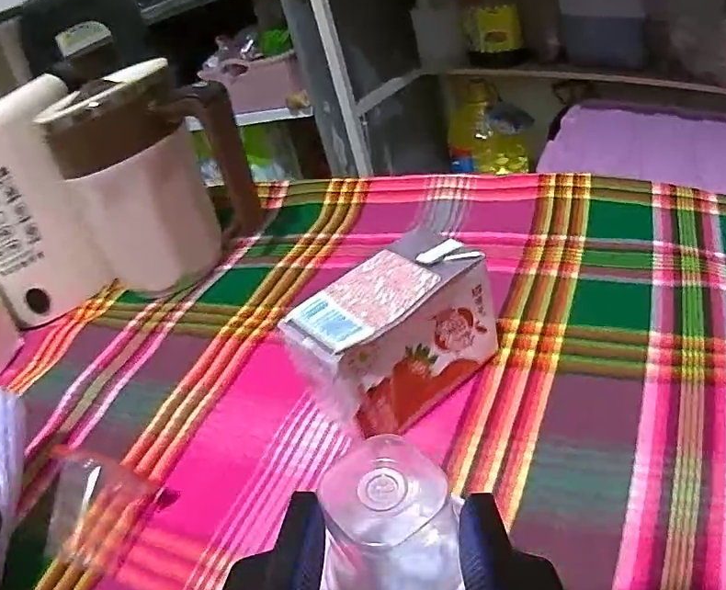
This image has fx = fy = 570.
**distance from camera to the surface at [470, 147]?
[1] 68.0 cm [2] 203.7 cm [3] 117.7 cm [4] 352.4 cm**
3

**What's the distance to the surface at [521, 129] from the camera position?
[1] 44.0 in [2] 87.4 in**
1

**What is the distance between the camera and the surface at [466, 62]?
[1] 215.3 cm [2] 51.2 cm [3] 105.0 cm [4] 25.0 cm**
3

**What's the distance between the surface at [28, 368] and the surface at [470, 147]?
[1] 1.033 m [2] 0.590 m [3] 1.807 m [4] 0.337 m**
1

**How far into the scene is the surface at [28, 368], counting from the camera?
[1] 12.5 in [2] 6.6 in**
1

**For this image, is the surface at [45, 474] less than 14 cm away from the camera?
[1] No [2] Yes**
1

